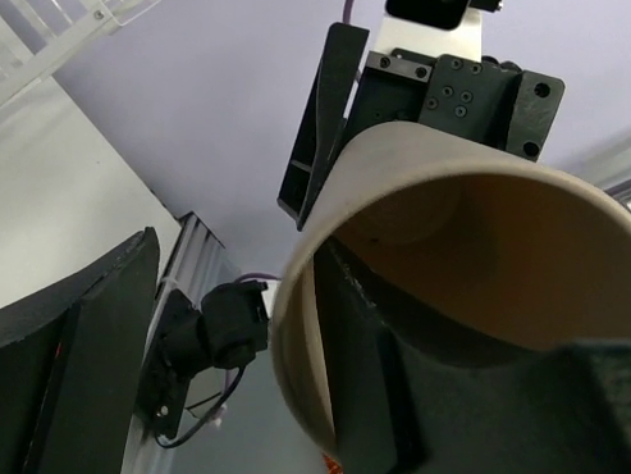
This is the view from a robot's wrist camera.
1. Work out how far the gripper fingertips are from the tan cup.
roughly 8.6 cm
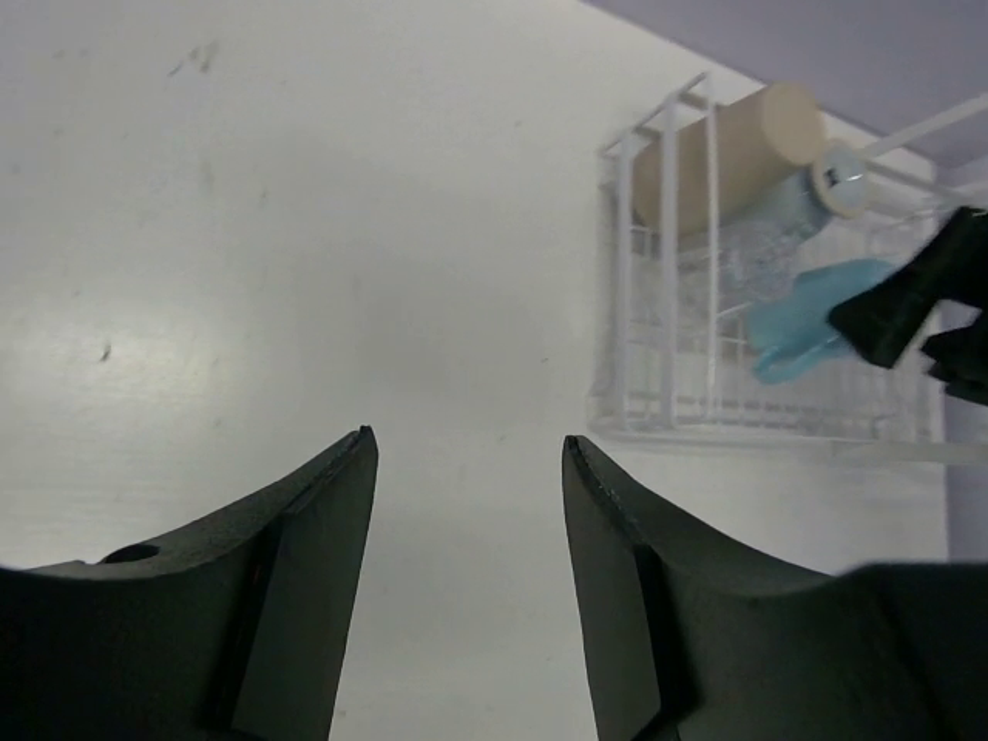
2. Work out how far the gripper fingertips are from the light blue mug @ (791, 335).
roughly 44.0 cm
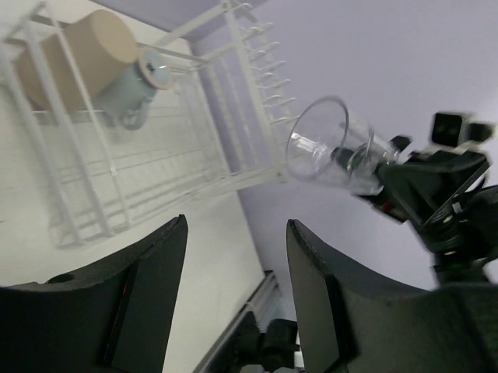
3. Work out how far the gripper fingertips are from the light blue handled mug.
roughly 36.7 cm
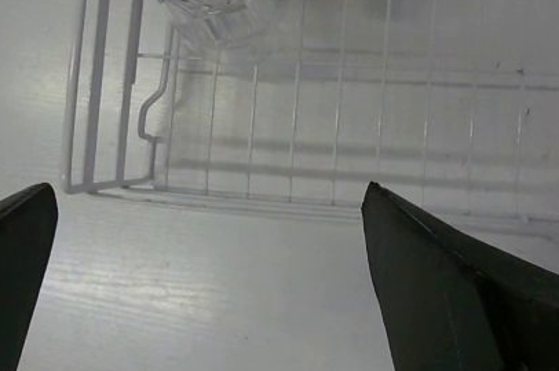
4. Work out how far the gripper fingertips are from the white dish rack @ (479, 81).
roughly 27.7 cm
